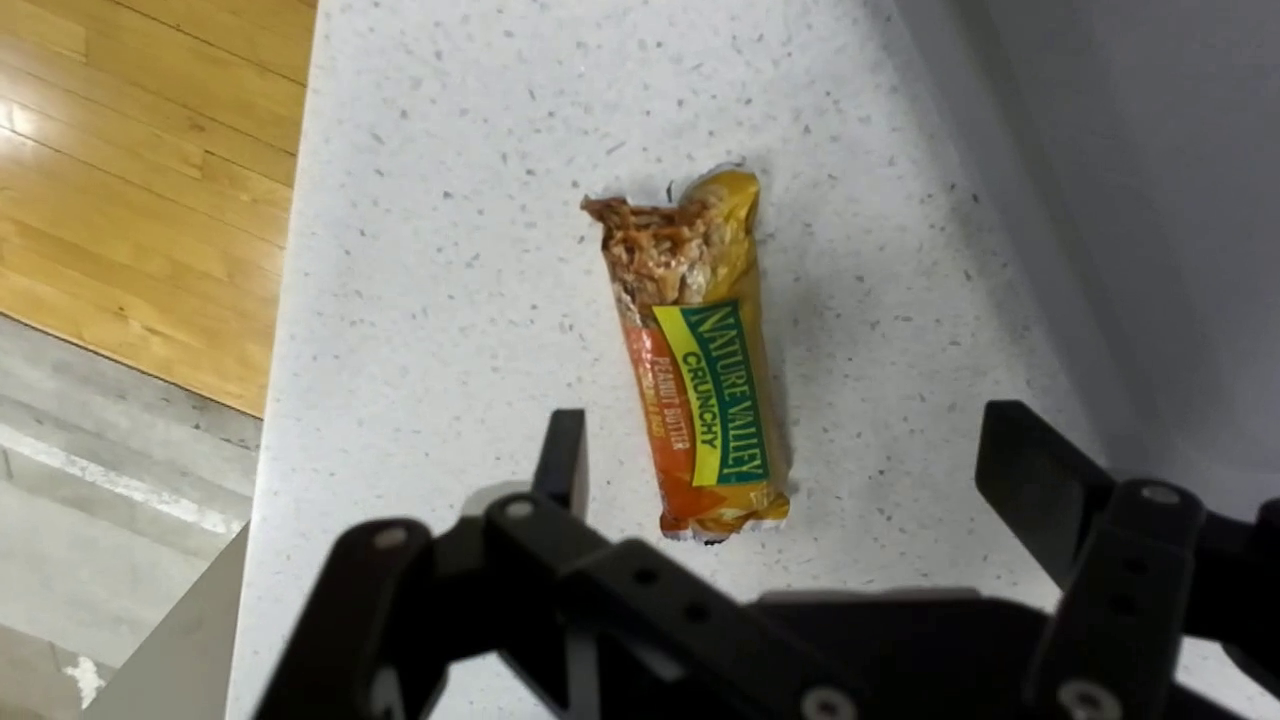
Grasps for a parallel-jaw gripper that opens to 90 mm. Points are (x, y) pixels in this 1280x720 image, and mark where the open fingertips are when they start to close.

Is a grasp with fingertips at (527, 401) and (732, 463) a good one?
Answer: No

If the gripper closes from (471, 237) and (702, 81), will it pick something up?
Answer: No

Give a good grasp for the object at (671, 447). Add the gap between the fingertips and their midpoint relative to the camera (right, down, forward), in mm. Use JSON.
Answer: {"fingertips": [[612, 373], [805, 362]], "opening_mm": 62, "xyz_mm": [19, 5, 232]}

